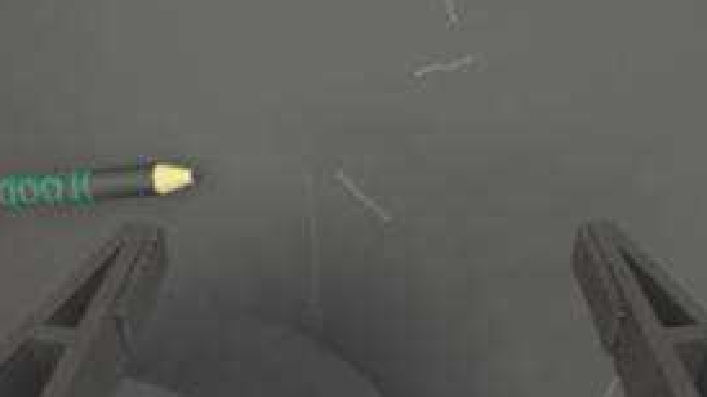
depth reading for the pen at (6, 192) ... 15.5 cm
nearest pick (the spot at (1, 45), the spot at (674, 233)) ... the spot at (674, 233)
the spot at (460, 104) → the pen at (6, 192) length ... 10.9 cm
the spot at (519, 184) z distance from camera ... 14.0 cm
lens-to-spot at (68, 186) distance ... 15.1 cm
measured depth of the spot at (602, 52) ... 13.5 cm
